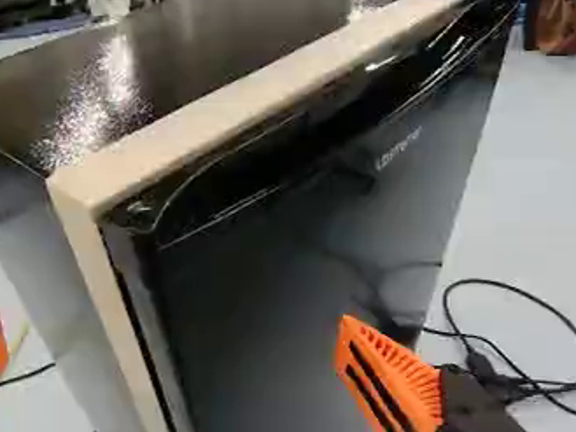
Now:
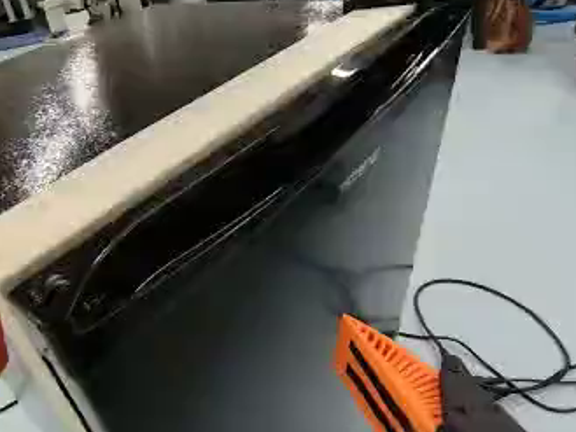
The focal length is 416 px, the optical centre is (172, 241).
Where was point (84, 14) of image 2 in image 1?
[126, 0]
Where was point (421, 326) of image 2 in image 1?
[448, 323]
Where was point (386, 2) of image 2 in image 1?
out of view
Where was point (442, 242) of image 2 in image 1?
[476, 241]
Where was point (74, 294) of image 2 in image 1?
[154, 219]
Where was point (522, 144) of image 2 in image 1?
[568, 149]
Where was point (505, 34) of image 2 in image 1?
[558, 35]
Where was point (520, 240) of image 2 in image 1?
[558, 245]
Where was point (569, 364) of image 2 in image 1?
out of view
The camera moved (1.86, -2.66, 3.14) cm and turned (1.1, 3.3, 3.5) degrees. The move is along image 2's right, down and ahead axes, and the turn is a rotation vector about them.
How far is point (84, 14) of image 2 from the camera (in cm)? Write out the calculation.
Same point in image 1: (126, 0)
Lens distortion: small
Without the rotation = (126, 0) rotated by (-1.1, -3.3, -3.5) degrees = (88, 12)
Shift in x = 88 - 84 = 4 px, too small to triangulate
Depth ≈ 259.9 cm
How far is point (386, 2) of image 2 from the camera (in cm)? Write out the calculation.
Same point in image 1: out of view, so can't triangulate
Depth ≈ 38.9 cm
